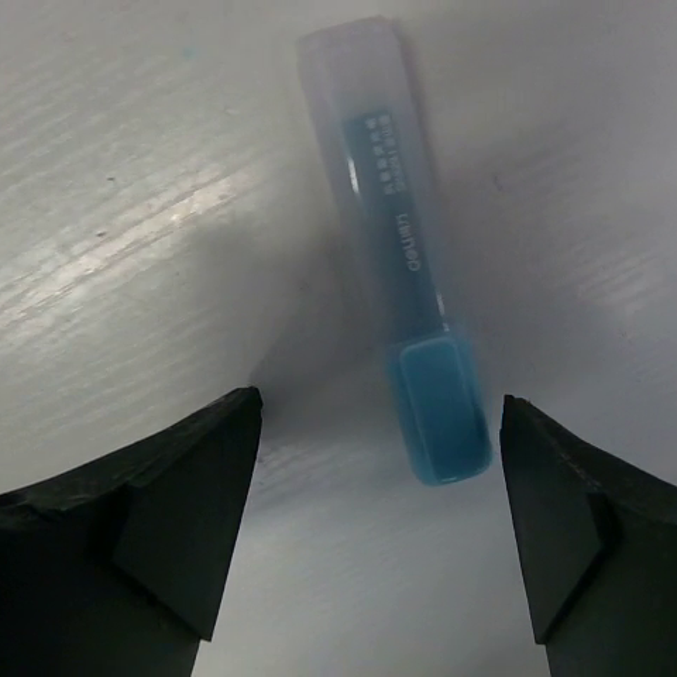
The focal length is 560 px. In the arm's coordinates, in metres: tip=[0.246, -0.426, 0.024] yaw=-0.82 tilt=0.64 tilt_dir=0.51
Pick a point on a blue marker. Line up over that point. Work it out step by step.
Blue marker: pixel (350, 62)
Where the gripper would land: (373, 397)
Error right in the image ~ -0.005 m
Error up in the image ~ 0.085 m
Image right, in the arm's axes = (cos(yaw), sin(yaw)) = (cos(-0.82), sin(-0.82)) = (0.682, -0.731)
Image up, in the arm's axes = (-sin(yaw), cos(yaw)) = (0.731, 0.682)
Move = error right * image right + error up * image up = -0.005 * (0.682, -0.731) + 0.085 * (0.731, 0.682) = (0.059, 0.062) m
New position = tip + move = (0.246, -0.426) + (0.059, 0.062) = (0.305, -0.364) m
Distance to move = sqrt(0.059**2 + 0.062**2) = 0.086 m
Lined up before moving (within 0.02 m)? 0.086 >= 0.02, so no
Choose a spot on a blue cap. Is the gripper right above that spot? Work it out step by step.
Blue cap: pixel (432, 370)
Where the gripper would land: (373, 397)
Error right in the image ~ 0.013 m
Error up in the image ~ 0.012 m
Image right, in the arm's axes = (cos(yaw), sin(yaw)) = (cos(-0.82), sin(-0.82)) = (0.682, -0.731)
Image up, in the arm's axes = (-sin(yaw), cos(yaw)) = (0.731, 0.682)
Move = error right * image right + error up * image up = 0.013 * (0.682, -0.731) + 0.012 * (0.731, 0.682) = (0.018, -0.001) m
New position = tip + move = (0.246, -0.426) + (0.018, -0.001) = (0.264, -0.427) m
Distance to move = sqrt(0.018**2 + (-0.001)**2) = 0.018 m
Lined up (within 0.02 m)? 0.018 < 0.02, so yes
